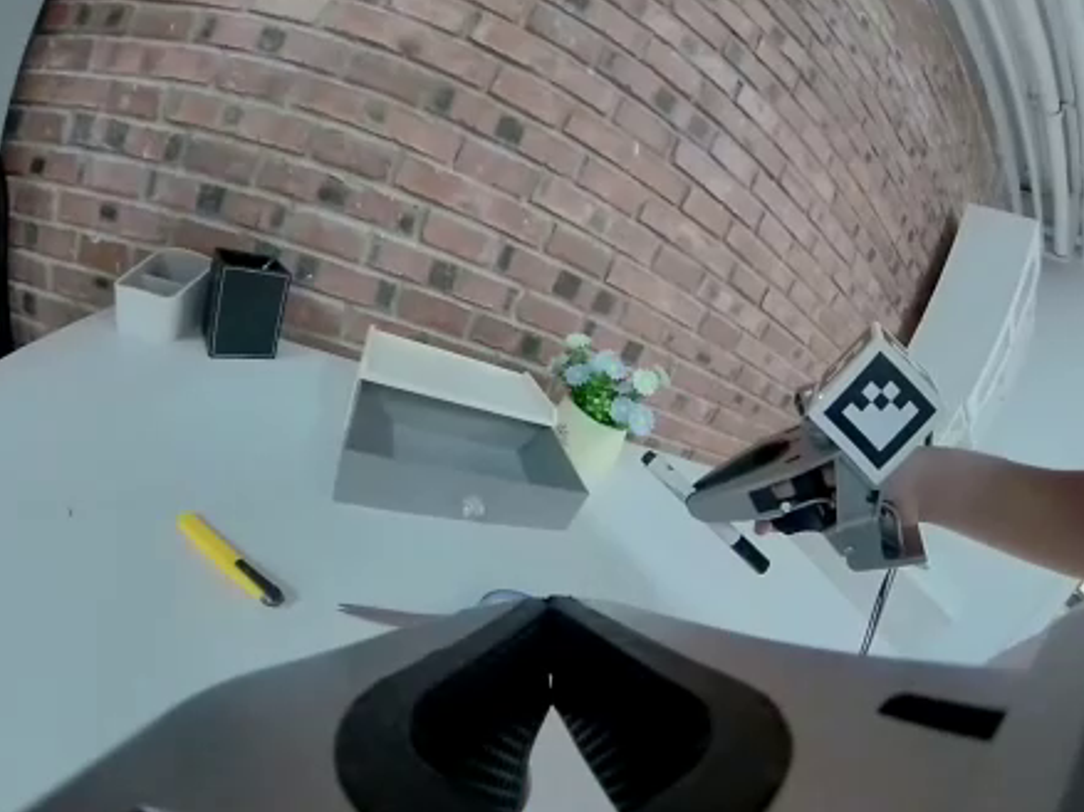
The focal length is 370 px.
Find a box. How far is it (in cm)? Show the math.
Position in the image: (446, 449)
Endpoints: (347, 413), (569, 453)
Size in the image = √((569 - 347)² + (453 - 413)²) = 226 px
True size ≈ 25.5 cm
Depth = focal length · true size / size in the image = 370 · 25.5 / 226 = 41.7 cm
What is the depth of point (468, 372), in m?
0.490
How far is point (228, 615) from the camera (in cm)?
16.6
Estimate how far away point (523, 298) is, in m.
0.591
